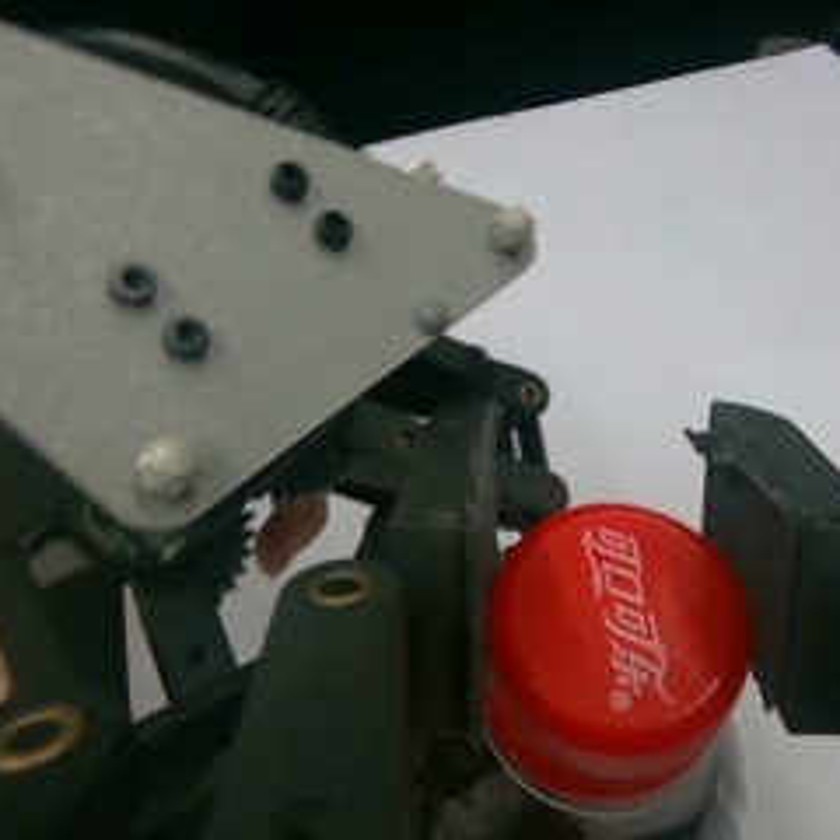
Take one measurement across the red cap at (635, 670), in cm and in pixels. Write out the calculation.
Real span ≈ 3.2 cm
Edges: (488, 620), (733, 704)
Span in pixels = √((733 − 488)² + (704 − 620)²) = 259 px
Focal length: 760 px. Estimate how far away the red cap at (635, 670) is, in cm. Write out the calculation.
Depth = focal length × real span ÷ span in pixels = 760 × 3.2 ÷ 259 = 9.4 cm
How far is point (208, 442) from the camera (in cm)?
6.2
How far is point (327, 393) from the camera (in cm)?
6.8
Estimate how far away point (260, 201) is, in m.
0.07
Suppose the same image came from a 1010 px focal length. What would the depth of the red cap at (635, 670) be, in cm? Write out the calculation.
Depth = focal length × real span ÷ span in pixels = 1010 × 3.2 ÷ 259 = 12.5 cm
